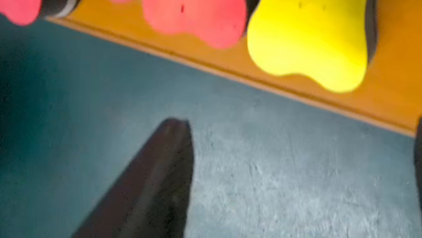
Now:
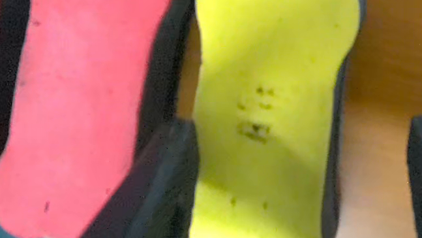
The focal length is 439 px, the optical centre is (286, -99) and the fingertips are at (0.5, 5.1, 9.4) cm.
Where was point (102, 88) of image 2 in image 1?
out of view
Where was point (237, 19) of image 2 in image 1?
out of view
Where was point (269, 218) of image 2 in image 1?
[326, 17]
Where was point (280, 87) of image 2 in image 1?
out of view
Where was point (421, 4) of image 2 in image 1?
out of view
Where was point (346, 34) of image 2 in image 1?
out of view
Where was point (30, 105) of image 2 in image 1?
out of view
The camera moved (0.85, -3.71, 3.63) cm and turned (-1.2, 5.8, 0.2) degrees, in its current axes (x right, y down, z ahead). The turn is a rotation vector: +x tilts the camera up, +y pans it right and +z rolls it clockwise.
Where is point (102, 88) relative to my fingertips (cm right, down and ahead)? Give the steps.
Match in image 1: out of view, so can't triangulate
Depth: about 10.2 cm
Right of the camera: about -4.3 cm
Down from the camera: about 4.1 cm
From the fingertips = (right, down, depth) - fingertips = (-4.3, 4.1, 10.2) - (0.5, 5.1, 9.4) = (-4.8, -1.0, 0.8) cm
Would closing now pinch that exact spot? maybe
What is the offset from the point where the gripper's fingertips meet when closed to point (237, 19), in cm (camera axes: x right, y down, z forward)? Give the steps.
Match in image 1: out of view, so can't triangulate
Depth: about 10.1 cm
Right of the camera: about -1.1 cm
Down from the camera: about 2.5 cm
From the fingertips = (right, down, depth) - fingertips = (-1.1, 2.5, 10.1) - (0.5, 5.1, 9.4) = (-1.6, -2.6, 0.7) cm
Would closing now pinch that exact spot? no
